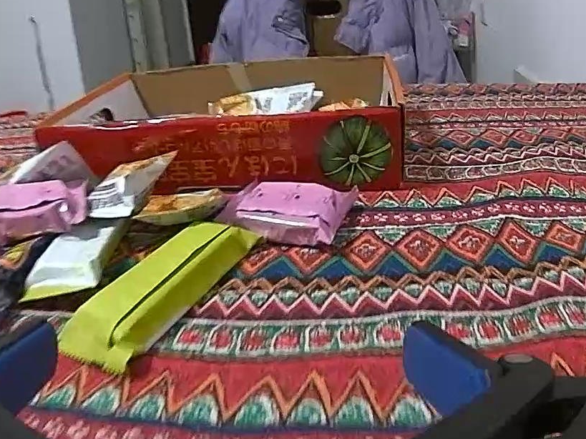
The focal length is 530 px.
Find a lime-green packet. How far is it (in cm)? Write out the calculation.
Location: (152, 291)
Edges: (132, 266), (179, 317)
Span in the image = √((179 − 132)² + (317 − 266)²) = 69 px
Actual span ≈ 4.2 cm
Distance = focal length × actual span ÷ span in the image = 530 × 4.2 ÷ 69 = 32.3 cm
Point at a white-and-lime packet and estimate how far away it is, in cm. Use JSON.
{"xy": [74, 262], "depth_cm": 33.6}
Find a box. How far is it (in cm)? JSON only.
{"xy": [231, 151], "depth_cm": 43.2}
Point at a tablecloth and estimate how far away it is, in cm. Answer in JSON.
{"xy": [553, 255], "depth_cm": 29.8}
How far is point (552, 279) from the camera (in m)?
0.28
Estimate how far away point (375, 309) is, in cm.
28.5
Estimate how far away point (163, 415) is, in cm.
23.2
